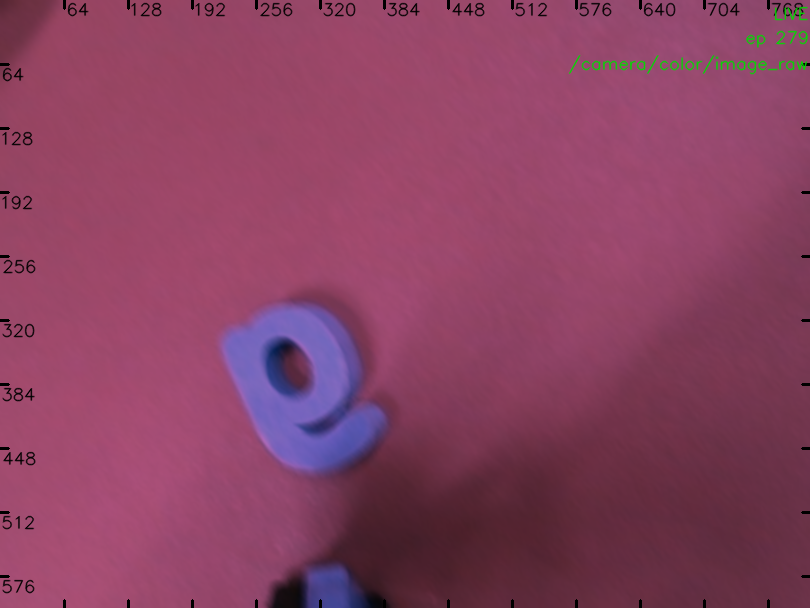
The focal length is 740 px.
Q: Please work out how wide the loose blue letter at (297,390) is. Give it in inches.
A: 0.9
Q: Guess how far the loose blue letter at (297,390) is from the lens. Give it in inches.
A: 5.7
